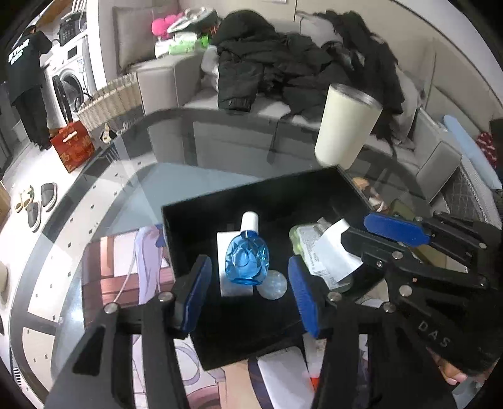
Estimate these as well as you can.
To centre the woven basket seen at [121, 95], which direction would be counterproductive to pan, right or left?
right

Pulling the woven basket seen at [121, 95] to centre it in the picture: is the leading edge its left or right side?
right

